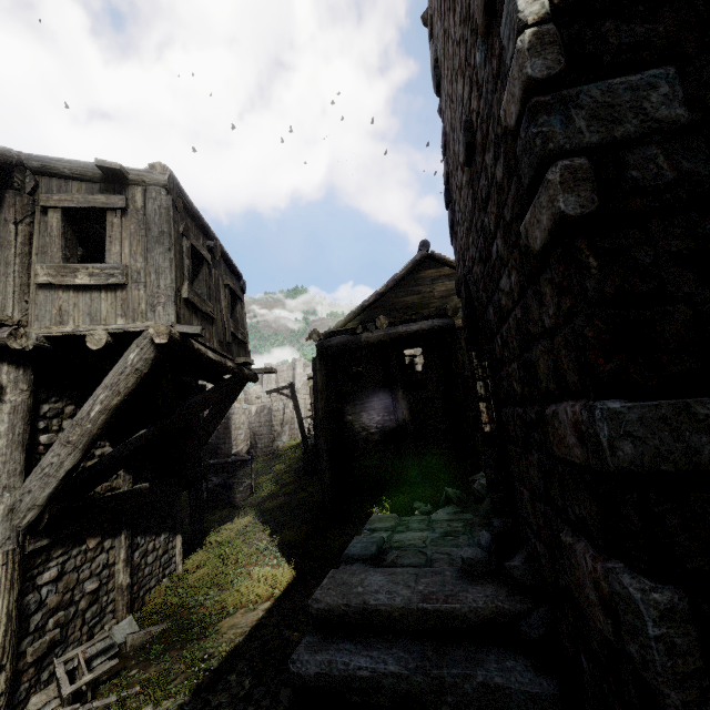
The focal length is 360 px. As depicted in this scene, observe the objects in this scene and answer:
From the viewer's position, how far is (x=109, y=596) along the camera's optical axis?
21.5ft

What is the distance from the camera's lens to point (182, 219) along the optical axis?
657 centimetres

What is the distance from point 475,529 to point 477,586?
217 cm

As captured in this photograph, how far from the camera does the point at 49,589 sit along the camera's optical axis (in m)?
5.32

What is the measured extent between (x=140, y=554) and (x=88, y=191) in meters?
7.19

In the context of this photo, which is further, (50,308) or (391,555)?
(50,308)

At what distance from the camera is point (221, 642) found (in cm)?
562

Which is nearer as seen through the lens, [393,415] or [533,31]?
[533,31]

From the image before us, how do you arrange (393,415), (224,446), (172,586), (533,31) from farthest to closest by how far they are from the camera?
1. (224,446)
2. (393,415)
3. (172,586)
4. (533,31)

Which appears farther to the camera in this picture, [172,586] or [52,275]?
[172,586]

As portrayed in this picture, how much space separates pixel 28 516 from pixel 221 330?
434 cm

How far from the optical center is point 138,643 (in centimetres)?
610

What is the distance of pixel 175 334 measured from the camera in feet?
17.8

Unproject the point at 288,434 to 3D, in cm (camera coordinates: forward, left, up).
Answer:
(3197, 594, -714)

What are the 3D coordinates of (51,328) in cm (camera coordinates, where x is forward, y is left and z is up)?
(535, 457, 39)

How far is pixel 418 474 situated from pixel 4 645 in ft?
33.3

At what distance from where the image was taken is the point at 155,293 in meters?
5.48

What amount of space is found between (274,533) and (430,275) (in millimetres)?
10518

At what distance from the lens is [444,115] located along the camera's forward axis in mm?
6547

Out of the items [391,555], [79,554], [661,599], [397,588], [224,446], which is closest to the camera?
[661,599]

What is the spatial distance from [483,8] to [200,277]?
6.29 m

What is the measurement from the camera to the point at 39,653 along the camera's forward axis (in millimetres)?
4961

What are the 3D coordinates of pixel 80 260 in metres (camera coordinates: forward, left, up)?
(8.00, 6.19, 2.14)
